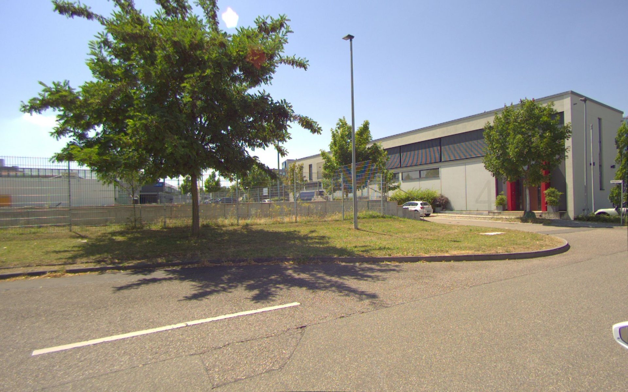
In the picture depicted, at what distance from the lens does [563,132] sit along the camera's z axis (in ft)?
83.4

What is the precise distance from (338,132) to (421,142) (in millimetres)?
19857

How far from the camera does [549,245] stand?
9420mm

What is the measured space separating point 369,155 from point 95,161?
16449 mm

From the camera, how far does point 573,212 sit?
23.4 m

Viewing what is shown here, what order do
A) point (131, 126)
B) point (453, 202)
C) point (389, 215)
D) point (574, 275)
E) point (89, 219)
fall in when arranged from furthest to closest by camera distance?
point (453, 202)
point (389, 215)
point (89, 219)
point (131, 126)
point (574, 275)

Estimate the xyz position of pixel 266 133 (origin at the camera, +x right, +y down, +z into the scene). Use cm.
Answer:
(-163, -203, 1048)

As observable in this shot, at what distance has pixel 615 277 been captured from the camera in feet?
21.0

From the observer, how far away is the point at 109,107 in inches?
348

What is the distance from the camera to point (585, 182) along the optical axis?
27.0 meters

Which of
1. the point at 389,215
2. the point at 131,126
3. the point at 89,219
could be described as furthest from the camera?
the point at 389,215

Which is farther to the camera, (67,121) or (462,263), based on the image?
(67,121)

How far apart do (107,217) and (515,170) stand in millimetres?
25099

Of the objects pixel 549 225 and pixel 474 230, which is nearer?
pixel 474 230

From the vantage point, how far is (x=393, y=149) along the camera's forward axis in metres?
40.7

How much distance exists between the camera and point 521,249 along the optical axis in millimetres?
8710

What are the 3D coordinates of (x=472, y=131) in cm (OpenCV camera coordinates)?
(1548, -635, 3189)

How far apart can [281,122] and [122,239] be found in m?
5.22

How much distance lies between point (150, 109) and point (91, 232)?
415cm

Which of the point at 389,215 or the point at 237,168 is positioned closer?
the point at 237,168

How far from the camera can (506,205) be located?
94.0ft

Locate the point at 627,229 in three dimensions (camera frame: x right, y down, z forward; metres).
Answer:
(16.17, 1.55, 16.75)

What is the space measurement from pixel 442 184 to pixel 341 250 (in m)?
29.8
